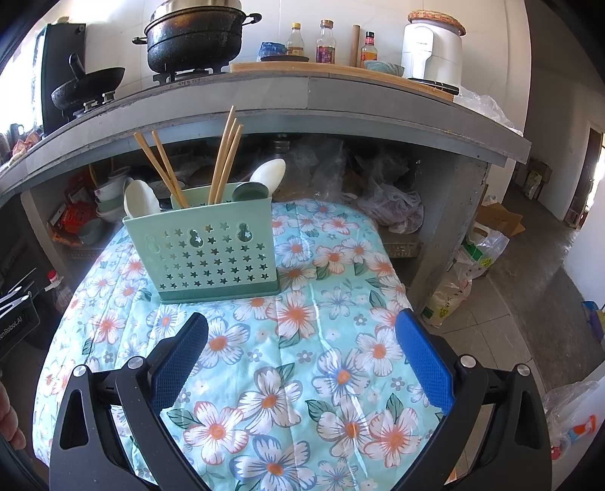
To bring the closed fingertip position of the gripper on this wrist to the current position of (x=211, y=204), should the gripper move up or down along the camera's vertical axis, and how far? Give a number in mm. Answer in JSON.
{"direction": "up", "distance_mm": 85}

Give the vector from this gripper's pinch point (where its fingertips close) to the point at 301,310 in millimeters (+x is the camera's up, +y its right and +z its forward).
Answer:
(-40, 1, 157)

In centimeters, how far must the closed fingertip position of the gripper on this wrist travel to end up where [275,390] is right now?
13.8

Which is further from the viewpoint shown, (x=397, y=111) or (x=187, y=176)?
(x=187, y=176)

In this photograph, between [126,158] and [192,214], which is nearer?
[192,214]

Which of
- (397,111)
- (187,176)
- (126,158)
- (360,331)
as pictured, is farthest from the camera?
(126,158)

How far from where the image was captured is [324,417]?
0.615 ft

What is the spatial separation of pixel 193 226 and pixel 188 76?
0.497 m

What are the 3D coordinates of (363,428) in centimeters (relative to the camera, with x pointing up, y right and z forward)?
(-18.3, 6.5, 18.0)

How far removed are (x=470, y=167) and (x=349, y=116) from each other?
0.358 m

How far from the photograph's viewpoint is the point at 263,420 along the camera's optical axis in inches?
7.03

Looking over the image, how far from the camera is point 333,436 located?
0.172 meters

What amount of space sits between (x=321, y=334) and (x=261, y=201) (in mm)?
169

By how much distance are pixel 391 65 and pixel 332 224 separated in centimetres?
48.5

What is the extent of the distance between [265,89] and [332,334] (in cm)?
36.4

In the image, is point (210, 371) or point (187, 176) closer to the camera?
point (210, 371)

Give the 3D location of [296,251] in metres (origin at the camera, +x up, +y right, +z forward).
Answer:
(-0.003, -0.005, 0.374)

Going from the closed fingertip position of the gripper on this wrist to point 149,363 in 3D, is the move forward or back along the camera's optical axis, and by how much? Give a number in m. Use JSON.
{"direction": "back", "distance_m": 0.066}

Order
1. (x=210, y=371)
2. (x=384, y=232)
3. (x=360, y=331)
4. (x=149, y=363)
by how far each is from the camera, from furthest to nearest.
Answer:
(x=384, y=232), (x=360, y=331), (x=210, y=371), (x=149, y=363)

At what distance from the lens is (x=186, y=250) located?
0.828 feet

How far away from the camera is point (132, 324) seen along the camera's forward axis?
253 millimetres

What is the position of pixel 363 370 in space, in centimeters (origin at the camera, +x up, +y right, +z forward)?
(-13.7, 7.1, 23.0)

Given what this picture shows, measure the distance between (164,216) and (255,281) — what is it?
0.143 meters

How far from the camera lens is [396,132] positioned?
1.257ft

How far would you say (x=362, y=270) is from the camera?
0.351 m

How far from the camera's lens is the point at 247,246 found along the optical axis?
0.873 ft

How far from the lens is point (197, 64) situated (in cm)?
40.3
